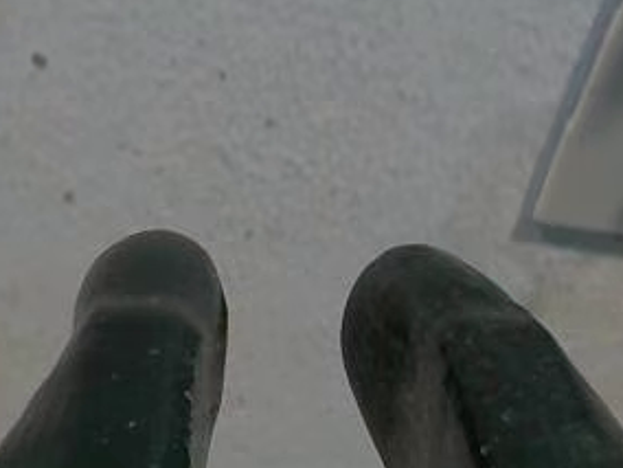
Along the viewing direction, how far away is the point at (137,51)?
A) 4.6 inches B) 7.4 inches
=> B) 7.4 inches
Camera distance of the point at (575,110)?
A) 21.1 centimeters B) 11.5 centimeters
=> A) 21.1 centimeters
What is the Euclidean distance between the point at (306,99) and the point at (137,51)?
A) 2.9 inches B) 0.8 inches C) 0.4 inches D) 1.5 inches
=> D) 1.5 inches
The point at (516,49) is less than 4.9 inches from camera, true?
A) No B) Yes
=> A) No
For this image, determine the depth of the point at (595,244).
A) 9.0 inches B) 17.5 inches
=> A) 9.0 inches
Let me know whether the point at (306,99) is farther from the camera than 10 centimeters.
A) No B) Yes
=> B) Yes
